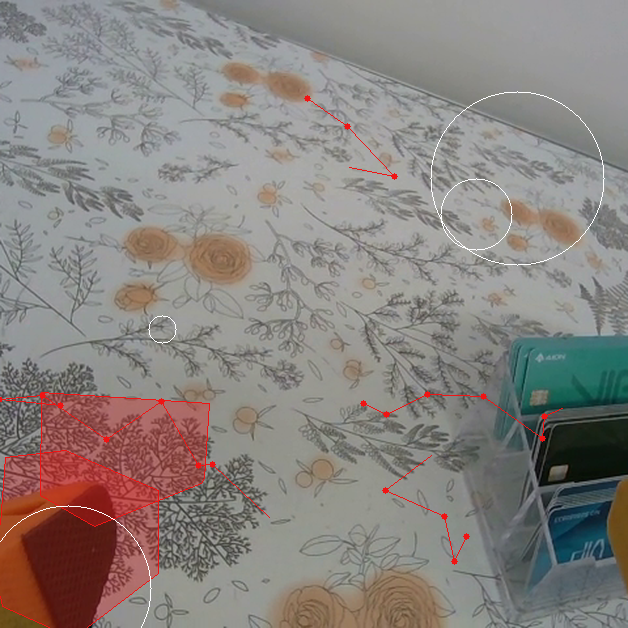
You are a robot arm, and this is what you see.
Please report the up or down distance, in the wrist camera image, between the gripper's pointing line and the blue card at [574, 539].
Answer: Down: 127 mm.
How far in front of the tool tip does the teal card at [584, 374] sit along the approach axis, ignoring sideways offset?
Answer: ~163 mm.
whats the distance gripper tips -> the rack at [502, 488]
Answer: ~187 mm.
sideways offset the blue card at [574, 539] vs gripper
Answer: Right: 103 mm.
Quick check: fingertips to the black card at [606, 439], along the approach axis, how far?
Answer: ~138 mm.
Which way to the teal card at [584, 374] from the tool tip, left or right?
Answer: Right.
